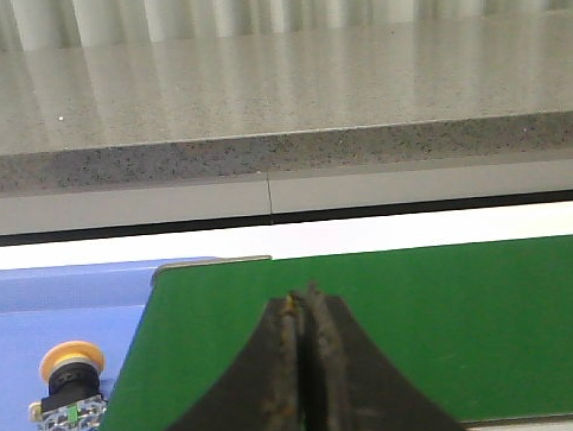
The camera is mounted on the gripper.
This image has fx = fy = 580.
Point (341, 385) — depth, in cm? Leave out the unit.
8
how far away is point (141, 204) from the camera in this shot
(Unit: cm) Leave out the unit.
58
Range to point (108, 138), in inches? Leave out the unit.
22
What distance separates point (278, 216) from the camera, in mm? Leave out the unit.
595
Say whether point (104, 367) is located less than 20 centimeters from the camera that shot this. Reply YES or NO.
NO
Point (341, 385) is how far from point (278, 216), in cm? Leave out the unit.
51
